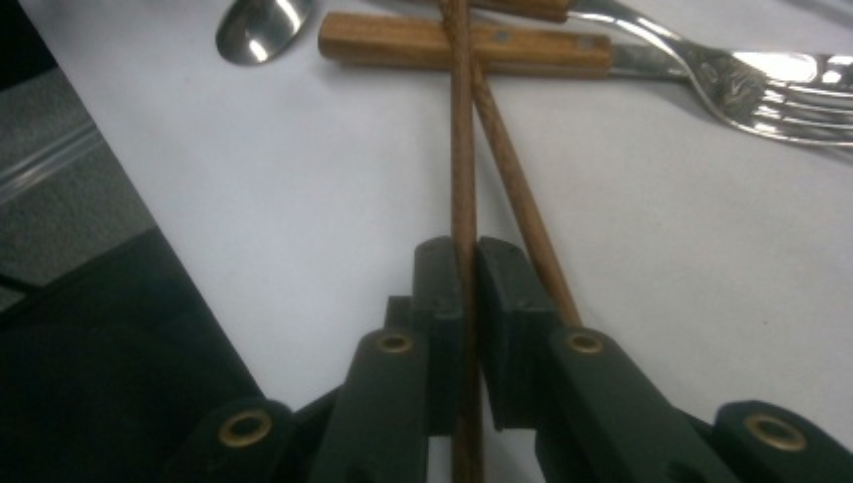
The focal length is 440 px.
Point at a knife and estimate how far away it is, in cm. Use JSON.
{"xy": [403, 41], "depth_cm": 14.4}
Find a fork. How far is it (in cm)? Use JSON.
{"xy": [743, 85], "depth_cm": 13.7}
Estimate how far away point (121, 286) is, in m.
0.268
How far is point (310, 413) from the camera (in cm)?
6.2
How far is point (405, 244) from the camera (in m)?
0.124
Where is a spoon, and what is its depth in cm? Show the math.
Position in the image: (256, 25)
Opposite edges: (218, 33), (300, 33)
Size in pixels = 300 - 218 = 82 px
True size: about 3.3 cm
Depth = focal length * true size / size in pixels = 440 * 3.3 / 82 = 17.7 cm
